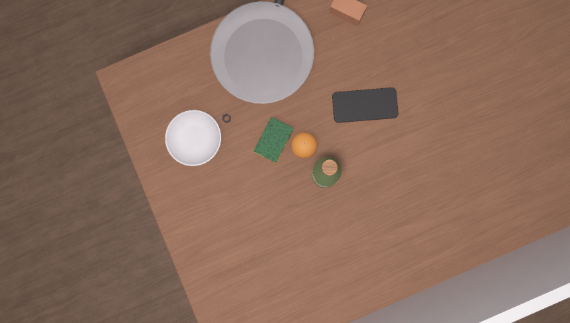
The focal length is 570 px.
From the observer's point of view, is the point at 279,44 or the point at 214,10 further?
the point at 214,10

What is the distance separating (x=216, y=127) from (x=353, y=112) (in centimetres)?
32.3

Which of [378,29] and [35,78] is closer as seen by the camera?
[378,29]

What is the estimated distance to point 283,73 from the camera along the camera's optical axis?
53.31 inches

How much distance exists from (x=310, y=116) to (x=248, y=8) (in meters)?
0.291

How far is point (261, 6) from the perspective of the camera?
1.337 meters

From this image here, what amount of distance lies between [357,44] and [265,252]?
0.534 m

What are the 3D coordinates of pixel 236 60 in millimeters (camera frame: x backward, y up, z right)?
(-1359, 239, -114)

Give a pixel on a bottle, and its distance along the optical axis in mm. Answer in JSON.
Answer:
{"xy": [326, 172], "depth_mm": 1104}

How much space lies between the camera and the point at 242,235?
1.327 metres

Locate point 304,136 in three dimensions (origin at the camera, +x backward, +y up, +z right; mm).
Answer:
(-1290, 55, 43)

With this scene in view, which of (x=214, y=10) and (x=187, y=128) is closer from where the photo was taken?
(x=187, y=128)

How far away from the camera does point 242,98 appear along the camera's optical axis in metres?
1.310

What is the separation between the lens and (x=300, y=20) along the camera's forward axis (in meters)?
1.325

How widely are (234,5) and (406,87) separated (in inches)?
41.10

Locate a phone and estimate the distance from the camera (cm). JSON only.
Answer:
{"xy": [365, 105], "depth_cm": 133.8}

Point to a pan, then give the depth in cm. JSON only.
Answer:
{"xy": [262, 52], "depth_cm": 136.0}

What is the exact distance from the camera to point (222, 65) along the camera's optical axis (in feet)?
4.434

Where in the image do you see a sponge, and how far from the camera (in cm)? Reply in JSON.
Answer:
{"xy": [273, 140], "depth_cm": 131.1}

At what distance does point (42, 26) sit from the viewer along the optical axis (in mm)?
2188

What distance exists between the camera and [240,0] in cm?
217.7
